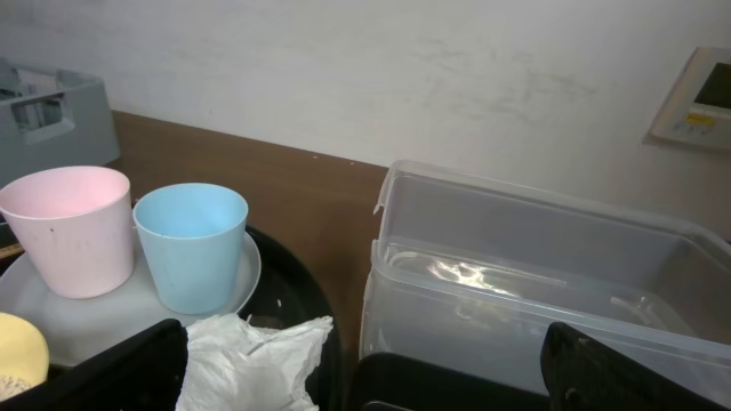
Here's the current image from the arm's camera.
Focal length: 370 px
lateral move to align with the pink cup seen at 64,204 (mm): left 233
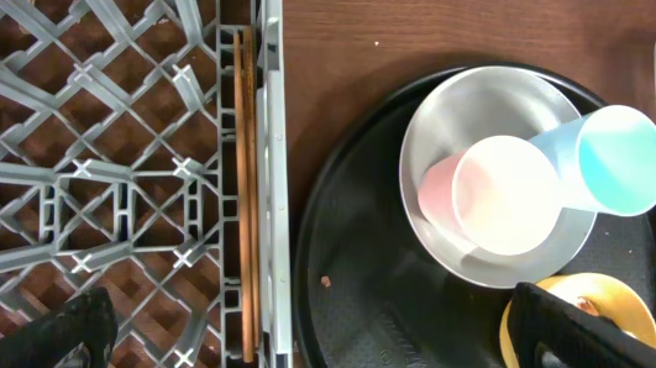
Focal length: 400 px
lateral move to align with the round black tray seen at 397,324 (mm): right 68
